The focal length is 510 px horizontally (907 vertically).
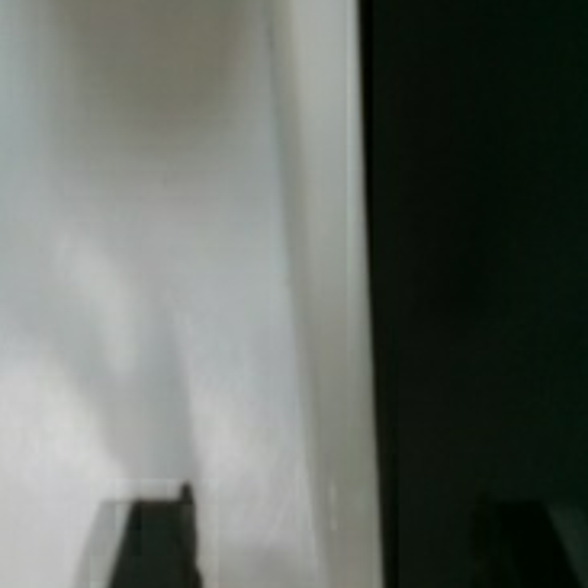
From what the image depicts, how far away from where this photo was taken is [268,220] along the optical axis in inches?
3.37

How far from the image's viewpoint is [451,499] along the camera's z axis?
9.7 centimetres

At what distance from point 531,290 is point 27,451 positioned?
8.8cm

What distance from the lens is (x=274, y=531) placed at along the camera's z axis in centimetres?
10.1

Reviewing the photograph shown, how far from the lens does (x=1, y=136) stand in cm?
7.5

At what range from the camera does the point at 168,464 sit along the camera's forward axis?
9.3 centimetres

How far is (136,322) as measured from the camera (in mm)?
85

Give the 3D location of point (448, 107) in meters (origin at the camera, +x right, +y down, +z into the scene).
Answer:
(0.024, -0.016, 0.079)

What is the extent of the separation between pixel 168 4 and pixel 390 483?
6.0cm

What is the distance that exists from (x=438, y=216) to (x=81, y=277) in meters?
0.058

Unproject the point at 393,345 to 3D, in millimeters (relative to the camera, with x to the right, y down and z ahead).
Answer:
(17, 5, 87)

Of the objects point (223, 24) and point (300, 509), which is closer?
point (223, 24)

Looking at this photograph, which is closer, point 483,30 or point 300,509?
point 483,30

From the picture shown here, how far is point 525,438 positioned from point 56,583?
0.288 ft

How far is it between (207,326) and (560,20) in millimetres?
63

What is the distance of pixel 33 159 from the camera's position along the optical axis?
77 mm

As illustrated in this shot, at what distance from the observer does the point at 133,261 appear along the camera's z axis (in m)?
0.083

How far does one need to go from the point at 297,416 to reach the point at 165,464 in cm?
2.4

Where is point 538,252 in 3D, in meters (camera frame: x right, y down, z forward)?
(0.042, -0.004, 0.087)

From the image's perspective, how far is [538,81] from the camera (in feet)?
0.263
